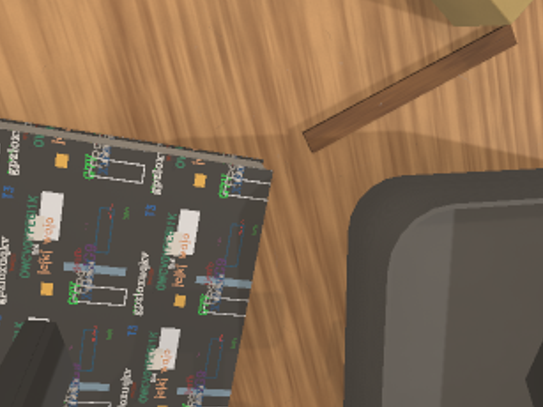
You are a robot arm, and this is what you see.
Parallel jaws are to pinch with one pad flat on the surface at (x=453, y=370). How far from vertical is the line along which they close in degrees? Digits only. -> 0
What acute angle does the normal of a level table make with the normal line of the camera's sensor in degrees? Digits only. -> 19
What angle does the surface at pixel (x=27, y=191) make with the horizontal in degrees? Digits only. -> 0
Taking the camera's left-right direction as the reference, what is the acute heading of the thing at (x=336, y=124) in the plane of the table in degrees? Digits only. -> 27
